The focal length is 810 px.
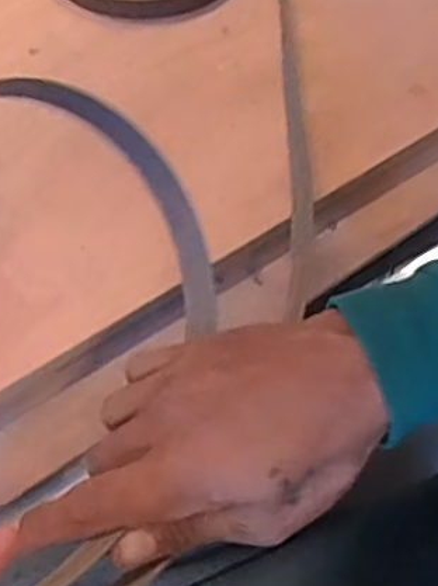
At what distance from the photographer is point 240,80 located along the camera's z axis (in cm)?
58.4

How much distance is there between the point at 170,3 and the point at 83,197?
169 mm

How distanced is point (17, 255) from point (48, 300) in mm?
39

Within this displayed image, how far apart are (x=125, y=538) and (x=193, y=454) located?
48mm

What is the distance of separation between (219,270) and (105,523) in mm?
246

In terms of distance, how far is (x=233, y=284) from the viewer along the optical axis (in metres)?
0.566

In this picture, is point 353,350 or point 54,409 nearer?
point 353,350

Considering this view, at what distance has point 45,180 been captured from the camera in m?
0.568

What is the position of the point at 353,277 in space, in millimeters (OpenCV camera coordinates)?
(96, -11, 570)

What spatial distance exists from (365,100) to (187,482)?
33.7 centimetres

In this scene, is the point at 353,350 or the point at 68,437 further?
the point at 68,437

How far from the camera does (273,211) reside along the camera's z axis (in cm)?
55.1

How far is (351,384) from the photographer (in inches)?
13.43

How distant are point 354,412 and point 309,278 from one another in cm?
23.0

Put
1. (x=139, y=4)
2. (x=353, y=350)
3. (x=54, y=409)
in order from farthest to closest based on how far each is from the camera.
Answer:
1. (x=139, y=4)
2. (x=54, y=409)
3. (x=353, y=350)

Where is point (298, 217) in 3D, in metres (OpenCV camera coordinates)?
(0.055, -0.052, 0.548)

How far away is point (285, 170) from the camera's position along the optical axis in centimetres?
55.2

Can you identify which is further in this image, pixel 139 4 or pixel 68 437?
pixel 139 4

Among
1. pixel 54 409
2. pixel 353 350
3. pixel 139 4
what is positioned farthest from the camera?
pixel 139 4

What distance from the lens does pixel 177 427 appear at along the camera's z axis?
0.347 metres

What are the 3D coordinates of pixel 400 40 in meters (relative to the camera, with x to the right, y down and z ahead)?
(0.136, -0.189, 0.584)

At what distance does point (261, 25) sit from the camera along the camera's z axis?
0.603 metres

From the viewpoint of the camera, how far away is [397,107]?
0.563 m
